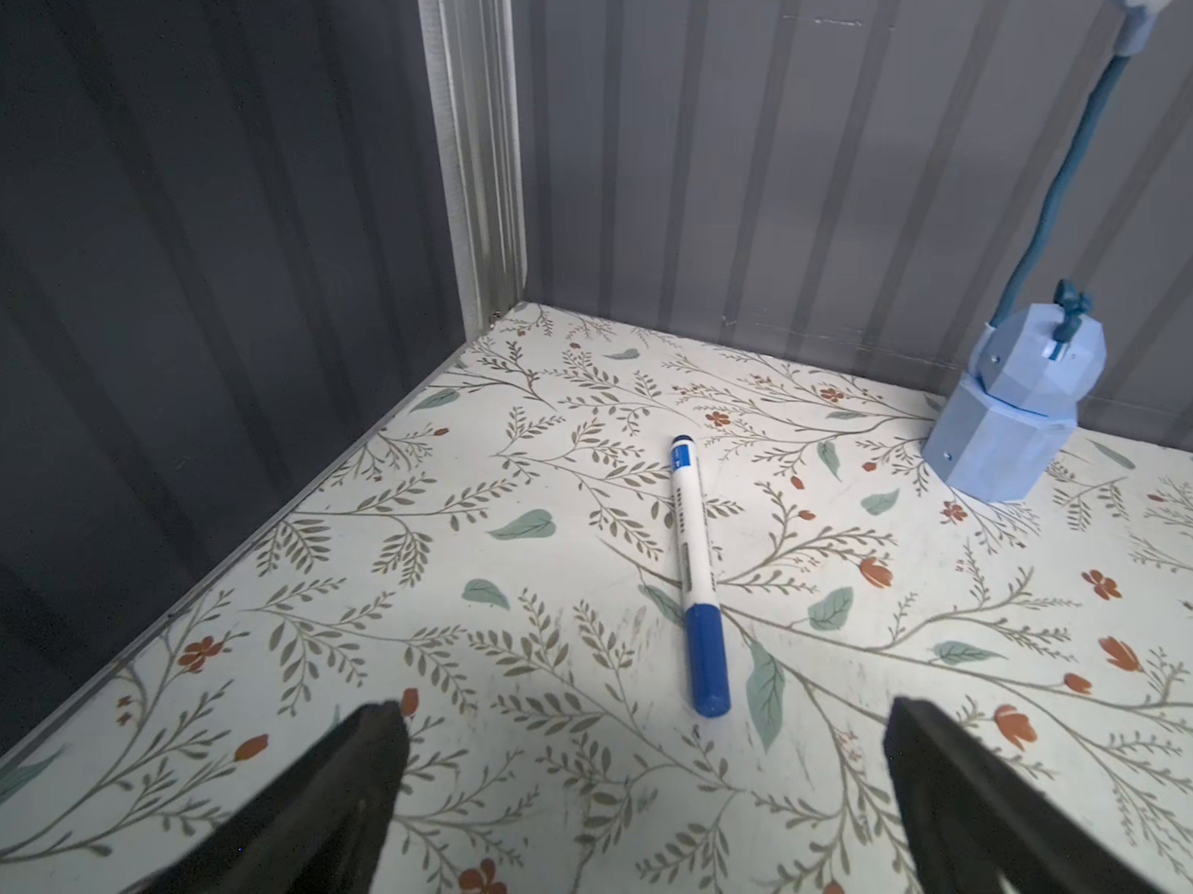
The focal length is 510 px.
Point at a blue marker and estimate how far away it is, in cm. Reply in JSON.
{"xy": [702, 603], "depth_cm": 21.4}
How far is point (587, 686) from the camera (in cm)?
19.9
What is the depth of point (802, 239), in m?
0.381
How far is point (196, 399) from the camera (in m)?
0.241
